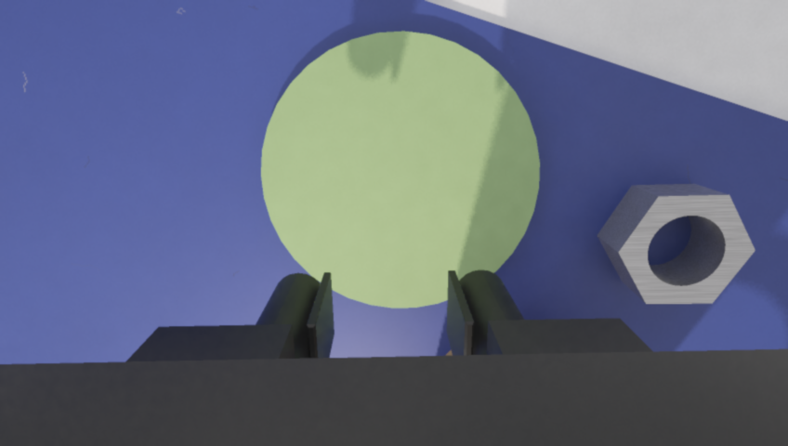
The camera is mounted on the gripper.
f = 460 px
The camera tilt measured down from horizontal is 74 degrees.
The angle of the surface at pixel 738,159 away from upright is 90 degrees.
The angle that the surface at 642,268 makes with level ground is 0 degrees.
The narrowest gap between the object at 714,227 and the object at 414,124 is 23 mm.
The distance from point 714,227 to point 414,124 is 90 mm.
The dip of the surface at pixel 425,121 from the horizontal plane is 0 degrees.
